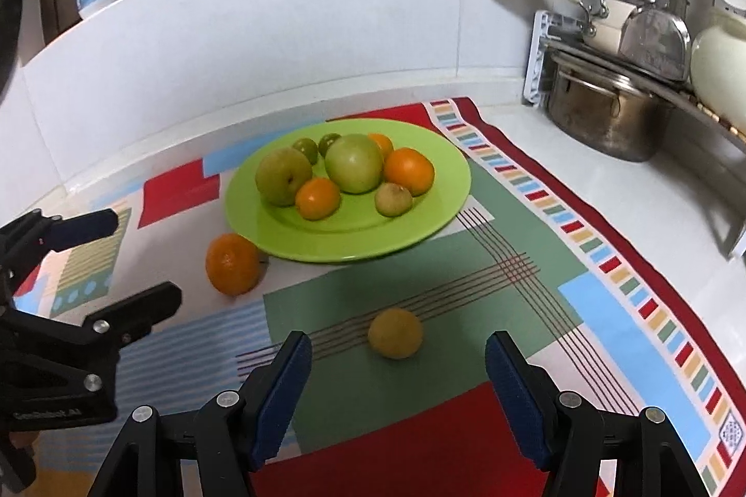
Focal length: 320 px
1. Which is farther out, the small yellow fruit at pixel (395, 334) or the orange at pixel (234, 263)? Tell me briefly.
The farther one is the orange.
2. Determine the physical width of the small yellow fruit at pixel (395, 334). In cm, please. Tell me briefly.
2.9 centimeters or so.
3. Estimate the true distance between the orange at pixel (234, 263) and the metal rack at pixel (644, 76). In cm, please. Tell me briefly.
45.6 centimeters or so.
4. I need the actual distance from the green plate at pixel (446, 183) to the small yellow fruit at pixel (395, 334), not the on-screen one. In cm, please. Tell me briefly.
Looks like 15.0 centimeters.
